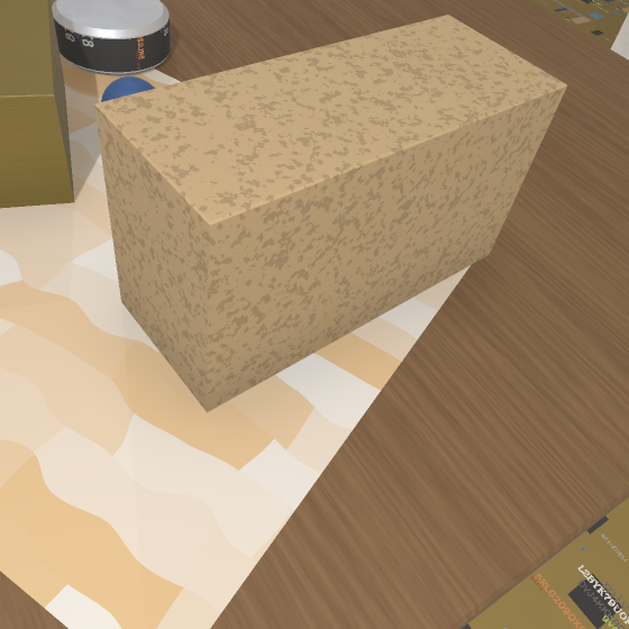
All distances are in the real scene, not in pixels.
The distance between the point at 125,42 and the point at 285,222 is 0.30 m.
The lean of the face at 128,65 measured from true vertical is 0 deg.
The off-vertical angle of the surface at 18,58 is 90 deg.
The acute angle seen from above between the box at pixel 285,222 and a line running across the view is 39 deg.
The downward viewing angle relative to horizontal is 48 deg.
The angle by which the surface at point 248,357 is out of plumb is 0 deg.
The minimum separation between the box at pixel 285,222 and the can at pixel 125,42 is 0.20 m.
